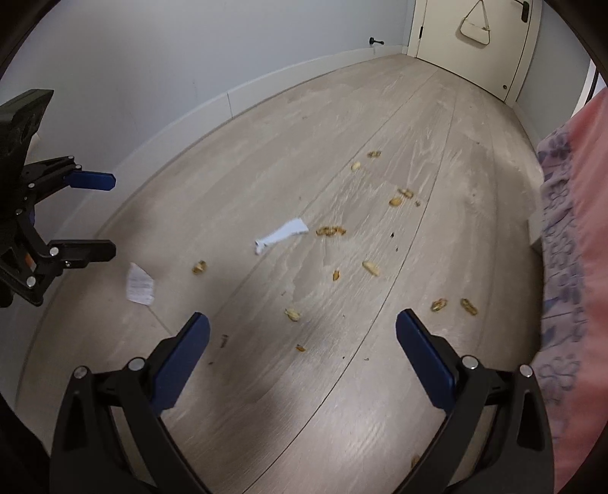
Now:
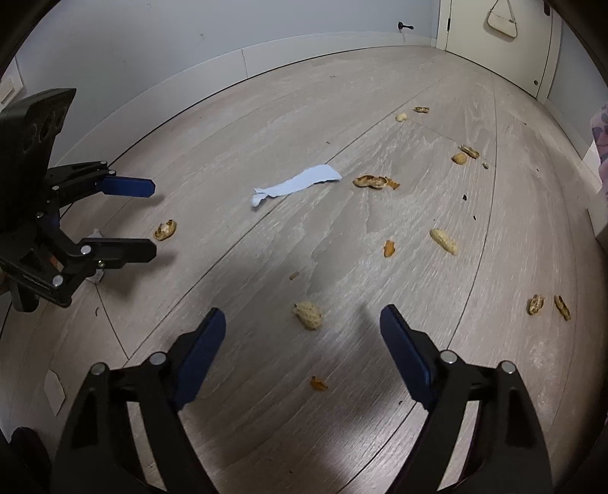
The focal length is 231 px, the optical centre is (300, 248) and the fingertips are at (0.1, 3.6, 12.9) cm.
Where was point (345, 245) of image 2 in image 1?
[311, 274]
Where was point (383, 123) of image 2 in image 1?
[341, 174]
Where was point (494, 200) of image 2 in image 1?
[418, 232]
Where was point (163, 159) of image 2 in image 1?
[177, 205]
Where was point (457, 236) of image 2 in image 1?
[381, 263]
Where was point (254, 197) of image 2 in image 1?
[256, 247]
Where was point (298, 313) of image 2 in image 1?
[288, 313]
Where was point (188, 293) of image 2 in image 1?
[224, 307]
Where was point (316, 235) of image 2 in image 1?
[294, 269]
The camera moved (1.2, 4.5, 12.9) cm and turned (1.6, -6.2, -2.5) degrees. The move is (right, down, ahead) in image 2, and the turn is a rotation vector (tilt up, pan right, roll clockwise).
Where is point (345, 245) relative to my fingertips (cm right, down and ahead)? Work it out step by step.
Same point in image 1: (311, 274)
Lens distortion: small
Without the rotation = (311, 274) rotated by (-1.6, 6.2, 2.5) degrees = (335, 282)
Parallax in y = 282 - 245 = 37 px
Pixels from centre = 282 - 248 = 34 px
Depth = (focal length * move down - pixels from centre * move ahead) / parallax = (231 * 4.5 - 34 * 12.9) / 37 = (1039.5 - 438.6) / 37 = 600.9 / 37 = 16.2 cm
Right of the camera = (x - centre x) * depth / focal length = (345 - 300) * 16.2 / 231 = 3.2 cm
Down from the camera = (y - centre y) * depth / focal length = (245 - 248) * 16.2 / 231 = -0.2 cm
Offset = (right, down, depth) - fingertips = (3.2, -0.2, 16.2) - (0.1, 3.6, 12.9) = (3.1, -3.8, 3.3) cm
Between the fingers? no
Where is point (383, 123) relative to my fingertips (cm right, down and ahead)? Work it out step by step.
Same point in image 1: (341, 174)
Lens distortion: too large to triangulate
Depth by eye ≈ 25.1 cm
Right of the camera ≈ 10.6 cm
Down from the camera ≈ -16.1 cm
Offset = (right, down, depth) - fingertips = (10.6, -16.1, 25.1) - (0.1, 3.6, 12.9) = (10.5, -19.7, 12.2) cm
Between the fingers? no
